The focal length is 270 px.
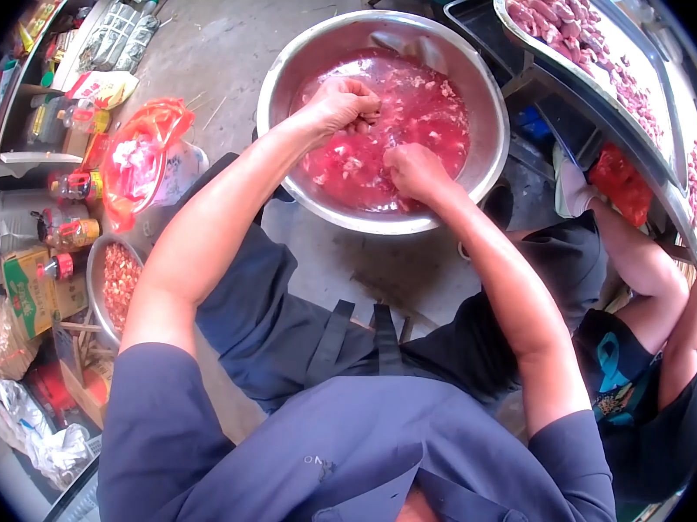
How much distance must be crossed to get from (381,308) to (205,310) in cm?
32.7

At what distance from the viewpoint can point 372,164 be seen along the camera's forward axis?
0.413 meters

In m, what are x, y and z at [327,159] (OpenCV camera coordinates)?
(-0.033, -0.163, 0.406)

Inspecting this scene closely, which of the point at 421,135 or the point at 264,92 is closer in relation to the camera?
the point at 264,92

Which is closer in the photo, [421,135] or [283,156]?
[283,156]

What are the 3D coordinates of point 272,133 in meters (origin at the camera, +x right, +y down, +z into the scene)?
(-0.077, -0.131, 0.244)

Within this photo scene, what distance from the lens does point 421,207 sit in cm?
40.7

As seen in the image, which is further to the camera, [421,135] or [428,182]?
[421,135]

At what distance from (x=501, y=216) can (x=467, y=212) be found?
46.5cm

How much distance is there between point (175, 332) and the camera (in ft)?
0.600

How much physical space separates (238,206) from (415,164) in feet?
0.770

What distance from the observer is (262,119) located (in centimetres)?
35.1

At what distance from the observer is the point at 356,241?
2.343 feet

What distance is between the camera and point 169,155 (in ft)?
1.623

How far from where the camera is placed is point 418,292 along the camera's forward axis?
0.726m

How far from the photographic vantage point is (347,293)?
757 millimetres

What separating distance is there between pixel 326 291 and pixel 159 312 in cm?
58.5

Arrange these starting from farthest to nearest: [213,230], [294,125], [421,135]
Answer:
[421,135], [294,125], [213,230]

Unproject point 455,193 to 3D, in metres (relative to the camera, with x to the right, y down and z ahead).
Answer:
(0.135, -0.085, 0.313)

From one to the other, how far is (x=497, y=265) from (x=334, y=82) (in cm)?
28.7

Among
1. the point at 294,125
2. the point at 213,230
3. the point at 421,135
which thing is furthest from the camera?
the point at 421,135

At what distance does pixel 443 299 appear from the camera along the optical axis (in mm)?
745

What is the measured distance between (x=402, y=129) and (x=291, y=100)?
192 mm
